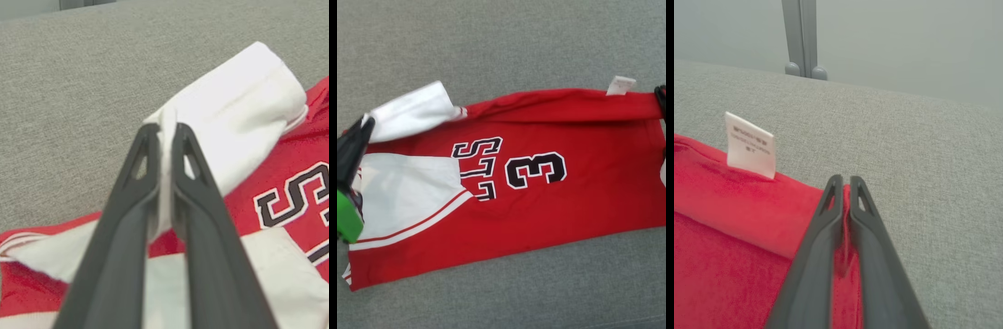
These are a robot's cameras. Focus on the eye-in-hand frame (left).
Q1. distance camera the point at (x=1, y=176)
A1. 20.7 centimetres

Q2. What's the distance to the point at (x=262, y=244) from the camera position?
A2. 20.2 centimetres

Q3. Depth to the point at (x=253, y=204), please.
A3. 21.9 centimetres

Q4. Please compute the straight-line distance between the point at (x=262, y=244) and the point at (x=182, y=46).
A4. 18.0 centimetres

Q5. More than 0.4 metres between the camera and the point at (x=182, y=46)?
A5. no

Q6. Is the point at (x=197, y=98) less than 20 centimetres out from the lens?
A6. yes

